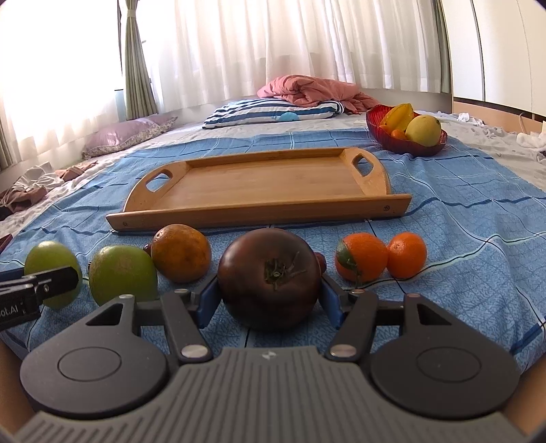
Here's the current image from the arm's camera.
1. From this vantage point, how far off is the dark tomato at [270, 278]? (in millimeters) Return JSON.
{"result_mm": 122}
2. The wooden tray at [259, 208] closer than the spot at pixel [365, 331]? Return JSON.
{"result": false}
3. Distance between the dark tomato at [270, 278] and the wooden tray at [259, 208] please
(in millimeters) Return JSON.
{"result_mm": 153}
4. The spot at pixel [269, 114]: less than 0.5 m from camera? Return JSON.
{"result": false}
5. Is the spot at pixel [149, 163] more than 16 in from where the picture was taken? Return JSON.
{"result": true}
